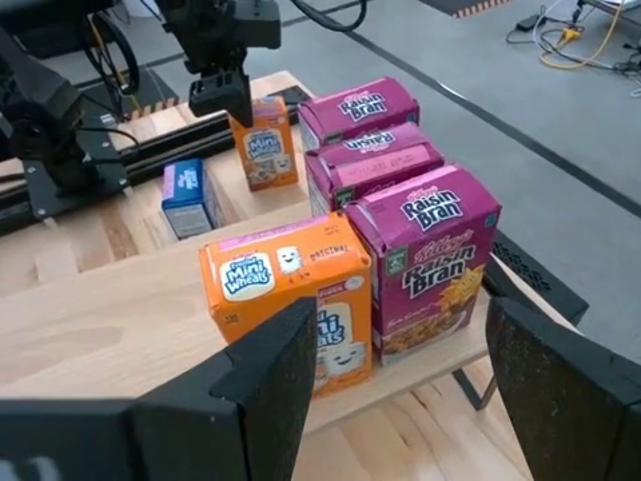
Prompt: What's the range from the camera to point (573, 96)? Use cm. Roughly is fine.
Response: 223 cm from the camera.

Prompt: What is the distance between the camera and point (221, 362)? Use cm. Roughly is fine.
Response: Approximately 7 cm.

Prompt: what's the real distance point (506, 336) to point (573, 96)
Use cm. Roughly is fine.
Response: Straight line: 266 cm.

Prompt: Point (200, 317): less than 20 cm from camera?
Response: no

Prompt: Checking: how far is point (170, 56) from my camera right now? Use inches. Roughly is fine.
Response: About 115 in.

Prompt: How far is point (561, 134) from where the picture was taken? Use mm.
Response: 2023 mm from the camera.

